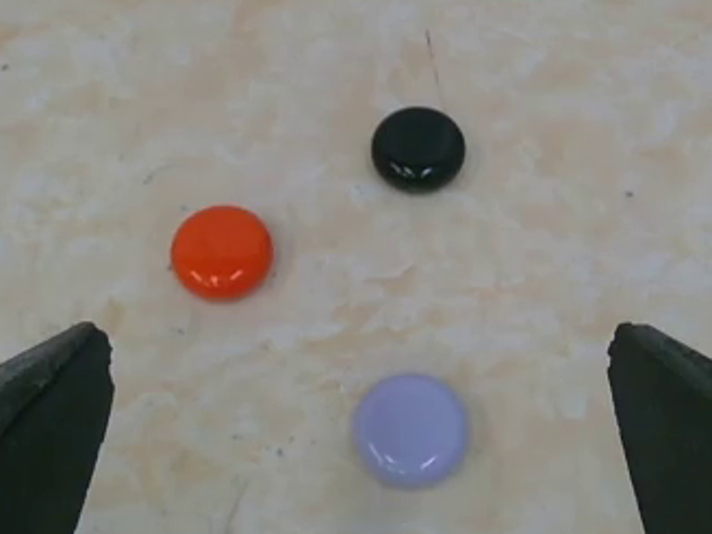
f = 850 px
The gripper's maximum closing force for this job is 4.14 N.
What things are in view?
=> Three glossy round discs in orange-red, black and lavender lie on a pale surface between two gripper fingers.
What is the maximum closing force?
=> 4.14 N
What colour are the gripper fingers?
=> Black
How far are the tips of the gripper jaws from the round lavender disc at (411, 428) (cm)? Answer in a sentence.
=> The straight-line distance between the gripper tips and the round lavender disc at (411, 428) is 21.9 cm.
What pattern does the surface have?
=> Mottled, marble-like cream and tan
